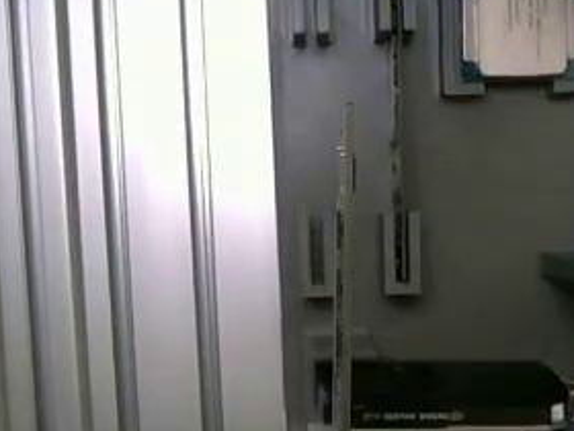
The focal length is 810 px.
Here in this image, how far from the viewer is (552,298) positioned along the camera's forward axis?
1.179 feet

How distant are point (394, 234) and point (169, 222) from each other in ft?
0.334

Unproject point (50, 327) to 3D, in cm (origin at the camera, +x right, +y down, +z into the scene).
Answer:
(-10.9, 5.2, 36.8)

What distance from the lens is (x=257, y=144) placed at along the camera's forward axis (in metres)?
0.366

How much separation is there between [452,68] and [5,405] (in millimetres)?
253

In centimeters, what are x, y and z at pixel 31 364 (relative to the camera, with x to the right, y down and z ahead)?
(-11.9, 6.9, 36.8)

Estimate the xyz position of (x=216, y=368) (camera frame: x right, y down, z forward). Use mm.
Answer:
(-33, 71, 369)

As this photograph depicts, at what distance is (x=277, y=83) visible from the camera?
364 mm

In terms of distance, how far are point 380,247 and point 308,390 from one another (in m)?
0.073

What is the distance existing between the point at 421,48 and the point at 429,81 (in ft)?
0.048

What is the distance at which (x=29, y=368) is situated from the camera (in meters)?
0.368

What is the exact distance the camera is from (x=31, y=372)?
36.8 cm

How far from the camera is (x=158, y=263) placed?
36.8cm

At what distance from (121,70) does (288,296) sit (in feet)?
0.415

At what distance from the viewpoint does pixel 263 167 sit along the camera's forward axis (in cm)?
36.6

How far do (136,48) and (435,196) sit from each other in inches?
5.89

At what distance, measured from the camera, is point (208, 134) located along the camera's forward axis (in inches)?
14.47

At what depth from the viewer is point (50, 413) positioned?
0.369 meters
